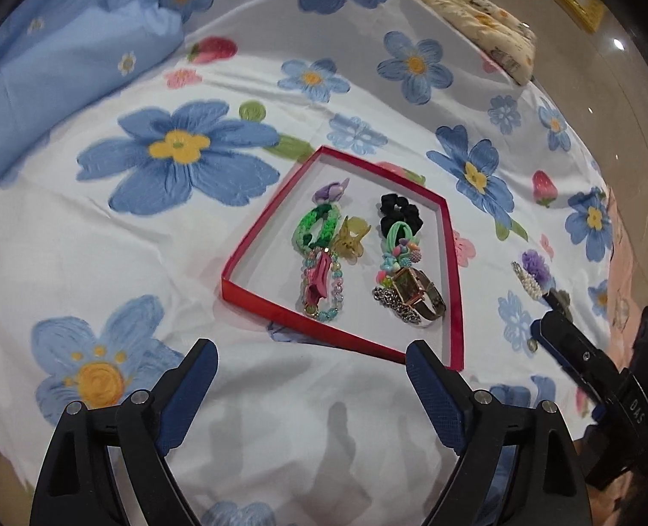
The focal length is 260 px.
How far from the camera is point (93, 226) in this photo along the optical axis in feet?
0.587

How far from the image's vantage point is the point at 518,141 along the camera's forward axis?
0.511 m

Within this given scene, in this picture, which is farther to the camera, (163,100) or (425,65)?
(425,65)

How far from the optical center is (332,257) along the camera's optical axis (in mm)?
260

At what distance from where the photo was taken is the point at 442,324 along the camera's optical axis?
24.9cm

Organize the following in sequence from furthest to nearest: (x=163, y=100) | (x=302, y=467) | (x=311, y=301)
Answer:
(x=163, y=100) → (x=311, y=301) → (x=302, y=467)

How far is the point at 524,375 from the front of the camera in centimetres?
24.5

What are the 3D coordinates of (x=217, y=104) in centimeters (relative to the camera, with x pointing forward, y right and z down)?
(36.7, -17.7, -27.5)

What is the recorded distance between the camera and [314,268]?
234 millimetres

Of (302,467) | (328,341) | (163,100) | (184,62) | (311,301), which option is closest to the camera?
(302,467)

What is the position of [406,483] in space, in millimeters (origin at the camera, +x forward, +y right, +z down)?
(125, 58, 148)

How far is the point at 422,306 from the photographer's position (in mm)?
231

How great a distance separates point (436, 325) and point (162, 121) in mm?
458

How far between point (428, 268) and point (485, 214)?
0.260 metres

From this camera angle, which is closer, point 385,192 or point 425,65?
point 385,192

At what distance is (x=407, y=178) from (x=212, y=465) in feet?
1.465

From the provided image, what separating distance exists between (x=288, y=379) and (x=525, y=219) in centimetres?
72.4

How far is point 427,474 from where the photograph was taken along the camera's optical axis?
0.444 ft

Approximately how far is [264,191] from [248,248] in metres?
0.095

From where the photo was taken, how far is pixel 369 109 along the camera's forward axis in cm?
47.9

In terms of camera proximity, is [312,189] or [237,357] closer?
[237,357]

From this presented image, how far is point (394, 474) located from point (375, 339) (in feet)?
0.389

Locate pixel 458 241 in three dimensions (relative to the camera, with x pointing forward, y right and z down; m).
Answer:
(0.368, 0.206, -0.034)
